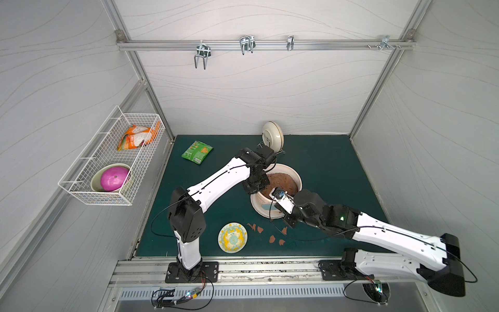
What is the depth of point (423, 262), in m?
0.44
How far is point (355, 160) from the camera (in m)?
1.13
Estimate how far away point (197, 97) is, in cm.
105.6
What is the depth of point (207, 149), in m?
1.14
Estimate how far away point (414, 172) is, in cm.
79.6
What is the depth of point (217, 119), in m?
1.18
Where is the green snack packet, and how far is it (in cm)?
(197, 151), 112.0 cm
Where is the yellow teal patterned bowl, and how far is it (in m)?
(232, 237), 0.827 m
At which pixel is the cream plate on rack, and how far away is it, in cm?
(272, 135), 101.1 cm
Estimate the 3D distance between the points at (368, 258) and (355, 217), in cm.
22.8
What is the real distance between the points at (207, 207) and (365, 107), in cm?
104.5
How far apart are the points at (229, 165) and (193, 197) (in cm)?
13.5
